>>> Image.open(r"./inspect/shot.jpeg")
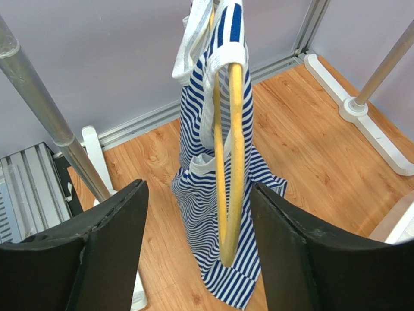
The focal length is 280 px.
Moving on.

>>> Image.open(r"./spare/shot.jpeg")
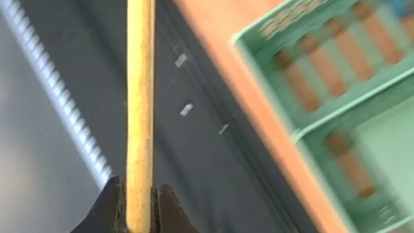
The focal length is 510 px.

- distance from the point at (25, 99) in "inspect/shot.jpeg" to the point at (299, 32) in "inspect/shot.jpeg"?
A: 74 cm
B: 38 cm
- A
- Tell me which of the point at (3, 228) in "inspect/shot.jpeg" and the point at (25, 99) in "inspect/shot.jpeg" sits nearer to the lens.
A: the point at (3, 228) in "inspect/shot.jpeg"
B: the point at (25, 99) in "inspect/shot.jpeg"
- B
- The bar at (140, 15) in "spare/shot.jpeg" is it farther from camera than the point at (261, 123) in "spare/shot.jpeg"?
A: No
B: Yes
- A
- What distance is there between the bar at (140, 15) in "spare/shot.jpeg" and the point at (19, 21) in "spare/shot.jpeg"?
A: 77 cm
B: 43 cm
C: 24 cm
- B
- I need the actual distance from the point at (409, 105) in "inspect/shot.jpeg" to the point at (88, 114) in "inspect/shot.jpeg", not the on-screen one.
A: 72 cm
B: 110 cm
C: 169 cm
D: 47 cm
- A
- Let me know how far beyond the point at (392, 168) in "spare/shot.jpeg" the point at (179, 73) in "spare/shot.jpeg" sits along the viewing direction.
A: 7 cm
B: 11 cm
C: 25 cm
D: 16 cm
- D
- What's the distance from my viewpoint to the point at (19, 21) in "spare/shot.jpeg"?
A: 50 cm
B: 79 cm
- A
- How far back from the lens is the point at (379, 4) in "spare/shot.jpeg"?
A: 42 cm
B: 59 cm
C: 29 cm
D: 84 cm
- A
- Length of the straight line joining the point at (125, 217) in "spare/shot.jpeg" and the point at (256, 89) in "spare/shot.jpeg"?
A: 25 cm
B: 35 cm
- B
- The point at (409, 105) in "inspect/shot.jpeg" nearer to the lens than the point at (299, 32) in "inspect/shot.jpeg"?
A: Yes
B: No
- A
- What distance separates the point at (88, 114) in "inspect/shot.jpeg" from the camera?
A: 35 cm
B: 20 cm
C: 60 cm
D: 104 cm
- C
